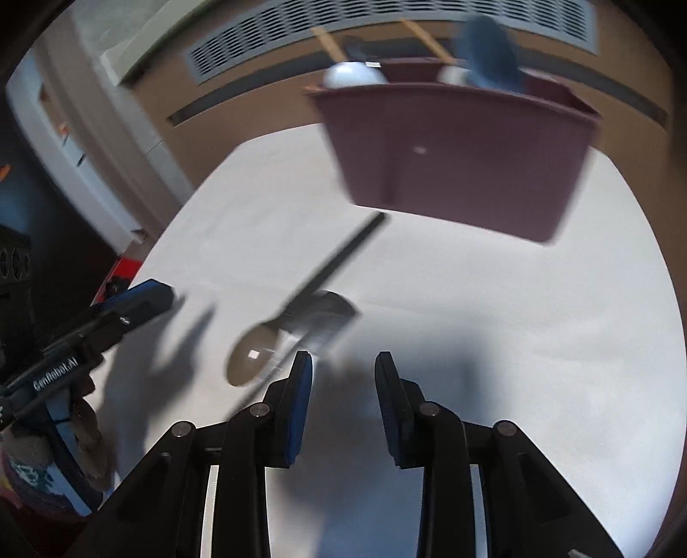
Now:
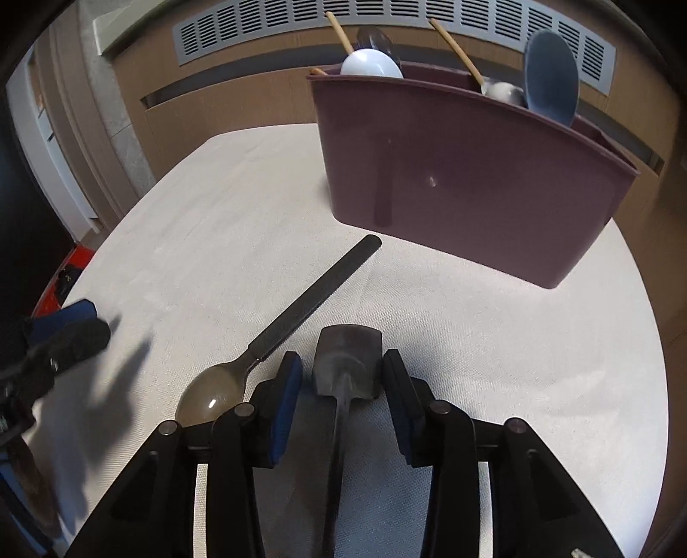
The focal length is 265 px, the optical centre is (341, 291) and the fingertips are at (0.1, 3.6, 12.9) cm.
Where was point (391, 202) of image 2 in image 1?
[395, 184]
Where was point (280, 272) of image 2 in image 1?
[308, 250]
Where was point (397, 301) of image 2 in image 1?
[403, 265]
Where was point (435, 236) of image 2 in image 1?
[435, 207]
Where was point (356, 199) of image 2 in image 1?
[366, 185]
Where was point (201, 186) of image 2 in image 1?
[235, 188]
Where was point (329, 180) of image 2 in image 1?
[343, 173]
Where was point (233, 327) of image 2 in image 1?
[272, 296]
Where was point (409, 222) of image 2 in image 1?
[412, 198]
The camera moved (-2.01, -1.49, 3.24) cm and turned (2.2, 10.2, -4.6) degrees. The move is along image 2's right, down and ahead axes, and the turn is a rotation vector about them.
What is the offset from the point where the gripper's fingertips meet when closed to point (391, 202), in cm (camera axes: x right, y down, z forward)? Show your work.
Match in image 1: (395, 184)
Lens distortion: small
Corrected for the turn = (395, 184) rotated by (-2.2, -10.2, 4.6) degrees = (354, 201)
Shift in x = 354 - 391 = -37 px
Pixels from centre = 354 - 341 = 13 px
Depth = (focal length * move right - pixels from centre * move ahead) / shift = (265 * (-2.01) - 13 * 3.24) / (-37) = (-532.65 - 42.12) / (-37) = -574.77 / (-37) = 15.5 cm
Right of the camera: about 3.1 cm
Down from the camera: about -5.5 cm
Offset = (right, down, depth) - fingertips = (3.1, -5.5, 15.5) - (0.1, 3.6, 12.9) = (3.0, -9.1, 2.6) cm
Between the fingers? no
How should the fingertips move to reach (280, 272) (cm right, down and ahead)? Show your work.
Match in image 1: (308, 250)
Lens distortion: small
Corrected for the turn = (308, 250) rotated by (-2.2, -10.2, 4.6) degrees = (262, 254)
Shift in x = 262 - 280 = -18 px
Pixels from centre = 262 - 341 = -79 px
Depth = (focal length * move right - pixels from centre * move ahead) / shift = (265 * (-2.01) - (-79) * 3.24) / (-18) = (-532.65 - (-255.96)) / (-18) = -276.69 / (-18) = 15.4 cm
Right of the camera = (x - centre x) * depth / focal length = (280 - 341) * 15.4 / 265 = -3.5 cm
Down from the camera = (y - centre y) * depth / focal length = (272 - 291) * 15.4 / 265 = -1.1 cm
Offset = (right, down, depth) - fingertips = (-3.5, -1.1, 15.4) - (0.1, 3.6, 12.9) = (-3.6, -4.7, 2.5) cm
Between the fingers? no
